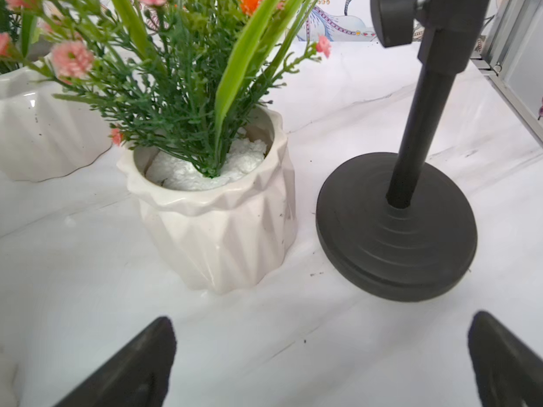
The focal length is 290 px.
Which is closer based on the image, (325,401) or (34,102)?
(325,401)

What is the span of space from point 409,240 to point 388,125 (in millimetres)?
138

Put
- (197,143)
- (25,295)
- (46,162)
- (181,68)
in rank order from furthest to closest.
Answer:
(46,162)
(25,295)
(197,143)
(181,68)

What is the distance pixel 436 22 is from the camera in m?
0.100

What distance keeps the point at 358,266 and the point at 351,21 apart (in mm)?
349

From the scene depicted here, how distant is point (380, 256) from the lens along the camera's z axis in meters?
0.175

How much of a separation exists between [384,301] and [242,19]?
0.160 m

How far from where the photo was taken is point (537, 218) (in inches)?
7.63

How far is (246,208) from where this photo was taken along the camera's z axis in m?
0.148

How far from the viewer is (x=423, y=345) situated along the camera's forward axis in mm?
160

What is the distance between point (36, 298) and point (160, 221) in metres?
0.109

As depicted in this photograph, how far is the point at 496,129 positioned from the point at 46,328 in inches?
14.80

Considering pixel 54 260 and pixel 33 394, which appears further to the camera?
pixel 54 260

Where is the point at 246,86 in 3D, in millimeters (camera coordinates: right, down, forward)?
(-9, -44, 118)

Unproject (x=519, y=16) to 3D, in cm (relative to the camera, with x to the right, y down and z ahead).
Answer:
(33.3, -23.4, 32.6)

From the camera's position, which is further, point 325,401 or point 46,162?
point 46,162

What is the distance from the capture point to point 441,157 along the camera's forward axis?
240 mm

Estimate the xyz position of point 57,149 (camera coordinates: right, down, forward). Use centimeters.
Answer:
(-16.1, -4.0, 25.1)

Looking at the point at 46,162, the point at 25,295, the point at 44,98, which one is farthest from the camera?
the point at 46,162

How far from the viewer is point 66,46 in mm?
100

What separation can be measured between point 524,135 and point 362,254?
221mm

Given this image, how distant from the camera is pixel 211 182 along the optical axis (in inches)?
6.08

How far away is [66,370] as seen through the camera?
7.07 inches
